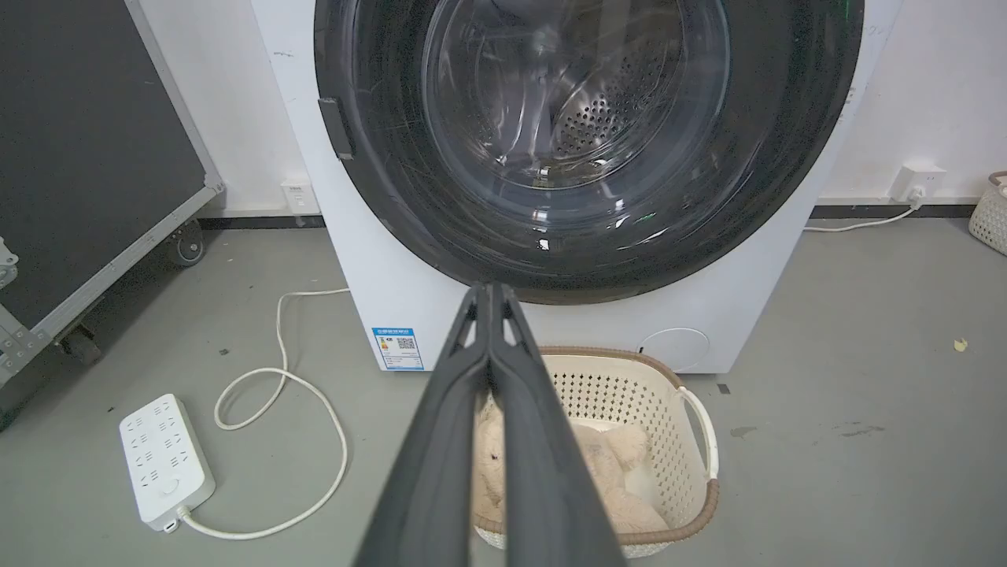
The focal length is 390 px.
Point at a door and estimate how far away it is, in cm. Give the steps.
Location: (787, 157)
Opposite edges: (335, 152), (820, 152)
Size in the image = 820 − 335 = 485 px
Actual size ≈ 48.1 cm
Distance from the camera = focal length × actual size / size in the image = 390 × 48.1 / 485 = 38.7 cm
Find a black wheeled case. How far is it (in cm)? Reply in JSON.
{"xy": [86, 150], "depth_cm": 73.9}
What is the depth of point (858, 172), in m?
0.97
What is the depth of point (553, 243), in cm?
47.2
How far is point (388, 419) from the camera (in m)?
0.65
